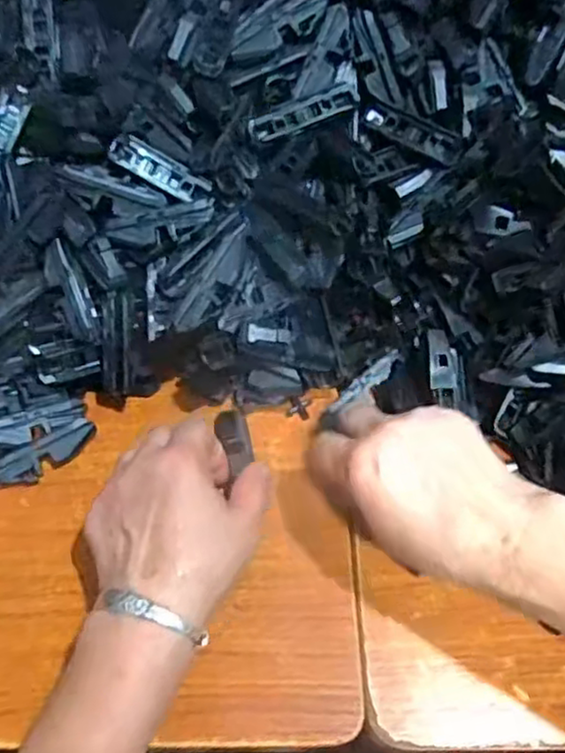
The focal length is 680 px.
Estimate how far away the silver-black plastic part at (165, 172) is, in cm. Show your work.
Opposite edges: (112, 142), (202, 196)
True span ≈ 7.0 cm
Span in pixels = sqrt((202 - 112)^2 + (196 - 142)^2) = 105 px
Distance from the camera = focal length * true span / span in pixels = 680 * 7.0 / 105 = 45.3 cm
